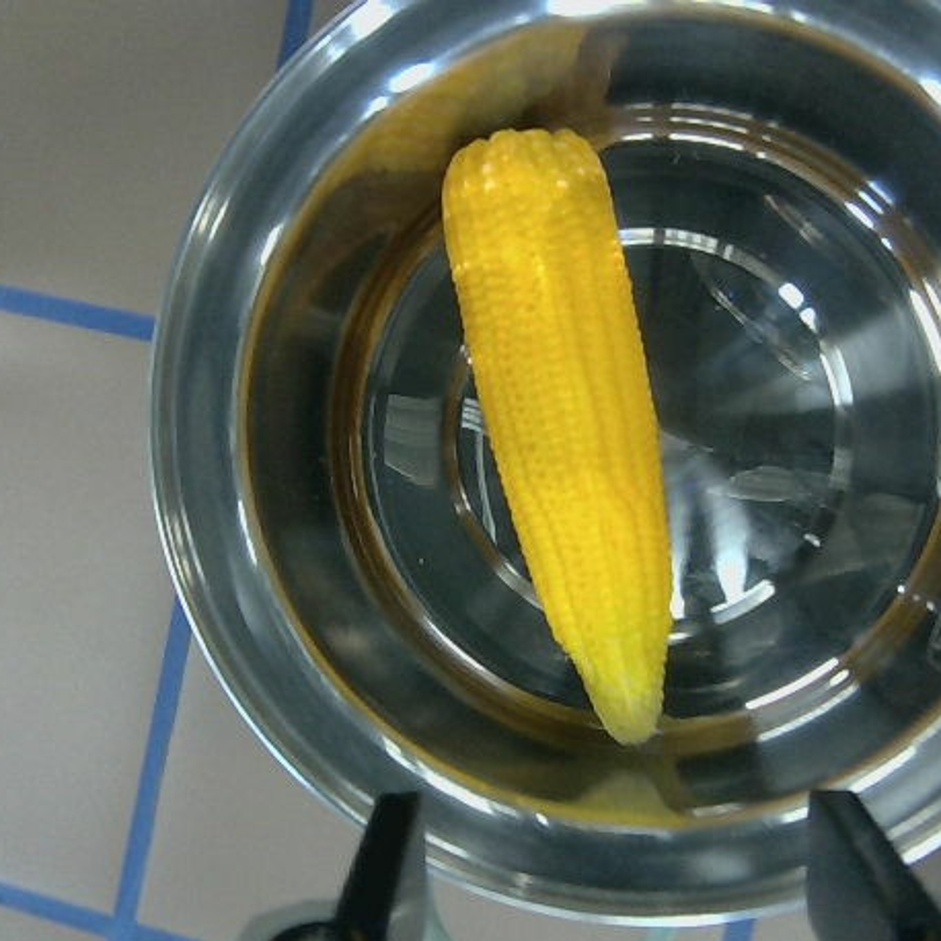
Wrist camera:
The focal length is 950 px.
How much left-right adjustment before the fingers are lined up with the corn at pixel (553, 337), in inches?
Estimate: 0.3 in to the left.
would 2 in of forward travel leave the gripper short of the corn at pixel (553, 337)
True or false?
True.
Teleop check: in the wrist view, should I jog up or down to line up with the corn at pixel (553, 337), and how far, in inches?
Around 3.5 in up, I think.
